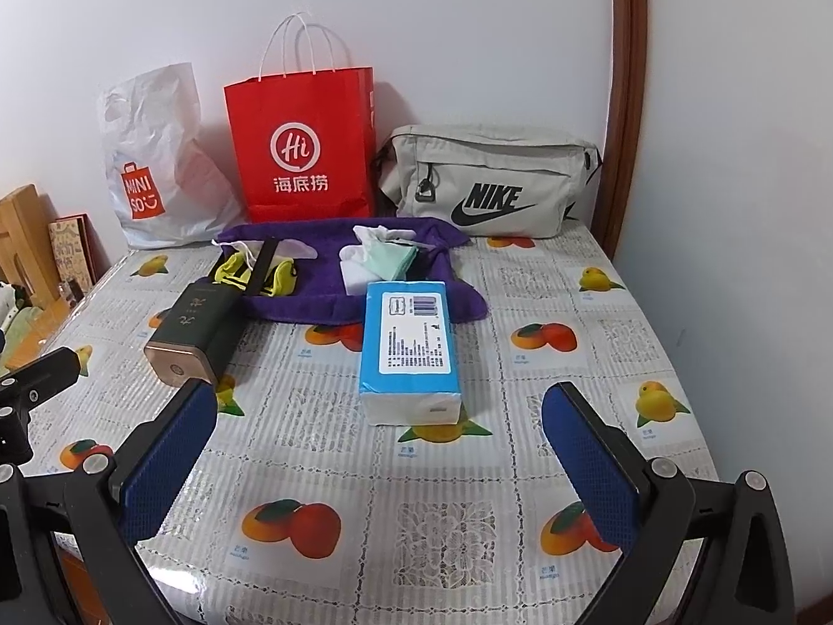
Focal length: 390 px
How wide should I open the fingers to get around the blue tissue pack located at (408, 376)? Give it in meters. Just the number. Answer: 0.087
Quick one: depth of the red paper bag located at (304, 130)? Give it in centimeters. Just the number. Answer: 57.5
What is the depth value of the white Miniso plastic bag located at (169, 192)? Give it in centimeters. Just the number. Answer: 55.9
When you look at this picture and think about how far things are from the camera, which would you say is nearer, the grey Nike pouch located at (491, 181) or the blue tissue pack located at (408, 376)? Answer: blue tissue pack
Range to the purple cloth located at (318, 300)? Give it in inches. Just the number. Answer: 17.9
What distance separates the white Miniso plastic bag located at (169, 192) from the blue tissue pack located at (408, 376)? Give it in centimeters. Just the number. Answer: 49.2
